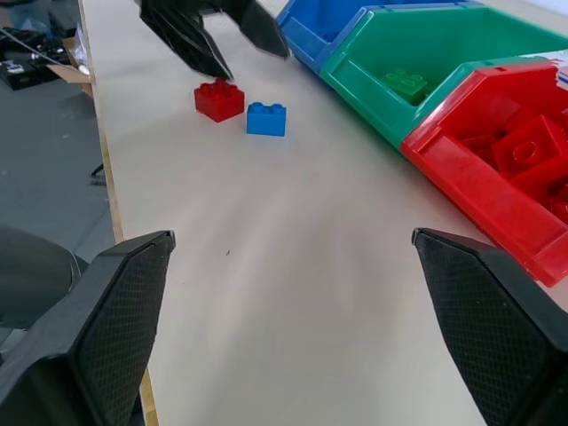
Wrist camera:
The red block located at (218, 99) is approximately 0.045 metres in width.
